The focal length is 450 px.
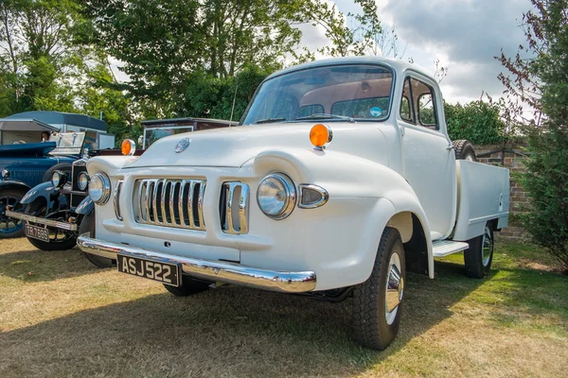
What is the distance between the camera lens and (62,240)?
20.2 ft

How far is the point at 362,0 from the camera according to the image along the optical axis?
14.2m

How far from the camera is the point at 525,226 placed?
5.72 metres

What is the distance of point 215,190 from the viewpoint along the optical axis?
2465mm

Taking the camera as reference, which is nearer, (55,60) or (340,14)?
(340,14)

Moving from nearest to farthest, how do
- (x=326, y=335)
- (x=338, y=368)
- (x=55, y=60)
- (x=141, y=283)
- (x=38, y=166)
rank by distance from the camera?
(x=338, y=368)
(x=326, y=335)
(x=141, y=283)
(x=38, y=166)
(x=55, y=60)

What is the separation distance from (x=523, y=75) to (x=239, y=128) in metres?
5.72

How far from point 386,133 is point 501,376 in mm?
1727

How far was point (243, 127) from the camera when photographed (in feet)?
11.3

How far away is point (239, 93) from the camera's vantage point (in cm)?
1252

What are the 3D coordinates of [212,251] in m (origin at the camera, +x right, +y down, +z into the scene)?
(-0.40, 0.35, 2.49)

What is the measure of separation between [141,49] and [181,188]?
13.9 meters

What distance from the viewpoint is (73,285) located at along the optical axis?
445cm

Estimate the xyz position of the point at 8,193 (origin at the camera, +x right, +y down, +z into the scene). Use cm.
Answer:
(-432, 7, 707)

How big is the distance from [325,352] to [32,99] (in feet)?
89.6

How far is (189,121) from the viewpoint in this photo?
8203 millimetres

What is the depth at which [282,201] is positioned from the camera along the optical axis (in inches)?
89.2

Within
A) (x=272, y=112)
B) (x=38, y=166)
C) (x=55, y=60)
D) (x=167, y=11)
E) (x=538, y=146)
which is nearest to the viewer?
(x=272, y=112)

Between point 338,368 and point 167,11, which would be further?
point 167,11

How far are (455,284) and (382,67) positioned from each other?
260cm

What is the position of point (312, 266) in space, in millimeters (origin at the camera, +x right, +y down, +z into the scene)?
(144, 390, 2248)

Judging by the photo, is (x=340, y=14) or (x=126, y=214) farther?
(x=340, y=14)

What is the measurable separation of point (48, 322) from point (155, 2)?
1314 centimetres
